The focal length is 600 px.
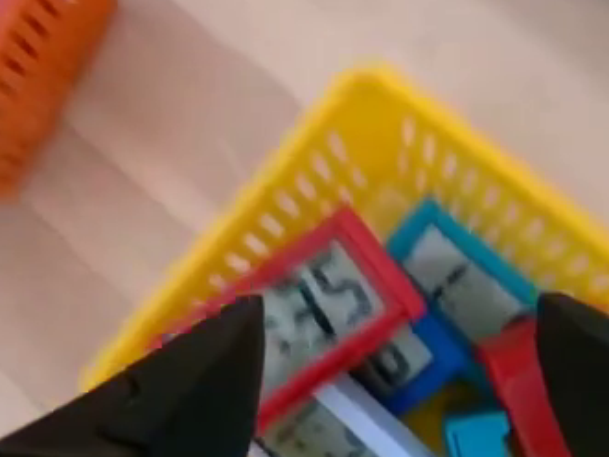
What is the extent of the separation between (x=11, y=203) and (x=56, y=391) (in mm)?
71

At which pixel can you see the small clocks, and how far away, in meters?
(337, 306), 0.152 meters

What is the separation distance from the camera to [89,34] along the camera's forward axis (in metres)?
0.221

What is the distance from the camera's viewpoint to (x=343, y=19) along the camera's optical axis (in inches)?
8.45

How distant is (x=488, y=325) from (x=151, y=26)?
0.163 metres

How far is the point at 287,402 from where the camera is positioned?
0.149 m

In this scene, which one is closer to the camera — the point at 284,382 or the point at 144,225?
the point at 284,382

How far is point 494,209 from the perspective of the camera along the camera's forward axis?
0.526 feet

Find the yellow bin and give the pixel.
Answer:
(372,120)

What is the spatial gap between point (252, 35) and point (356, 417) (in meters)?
0.140

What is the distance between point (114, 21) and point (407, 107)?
13.6cm

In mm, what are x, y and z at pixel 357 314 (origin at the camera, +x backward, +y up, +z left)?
(-151, -22, -14)

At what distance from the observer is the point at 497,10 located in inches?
8.03

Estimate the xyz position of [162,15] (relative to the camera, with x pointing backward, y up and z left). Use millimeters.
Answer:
(-229, 80, 53)

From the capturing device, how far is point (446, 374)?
162 mm

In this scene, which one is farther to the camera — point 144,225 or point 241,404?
point 144,225

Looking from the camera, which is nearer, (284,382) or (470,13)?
(284,382)

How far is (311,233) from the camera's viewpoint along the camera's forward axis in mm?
156

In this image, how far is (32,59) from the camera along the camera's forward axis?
197 millimetres
